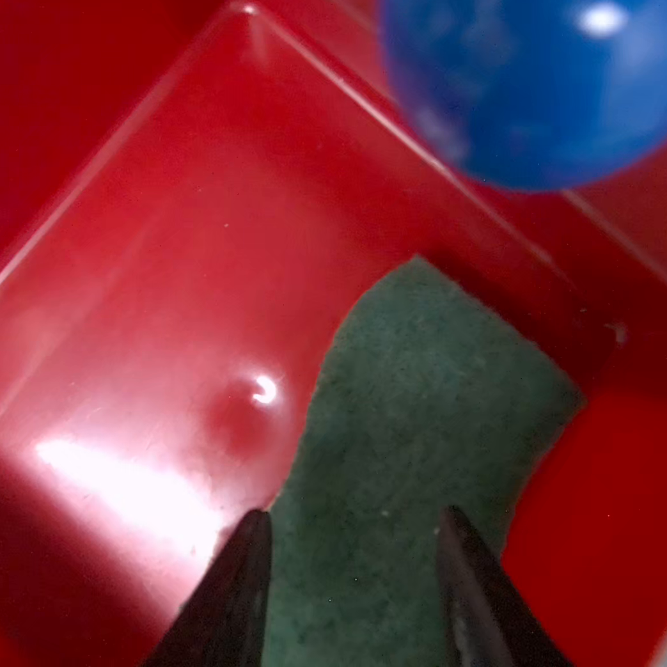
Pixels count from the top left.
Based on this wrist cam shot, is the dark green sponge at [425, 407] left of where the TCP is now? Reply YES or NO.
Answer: NO
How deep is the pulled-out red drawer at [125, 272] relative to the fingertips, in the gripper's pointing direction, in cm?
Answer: 6.5 centimeters
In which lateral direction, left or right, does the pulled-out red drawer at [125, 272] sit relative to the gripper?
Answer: Left
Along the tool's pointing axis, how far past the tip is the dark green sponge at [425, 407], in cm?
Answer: 4.8 centimeters
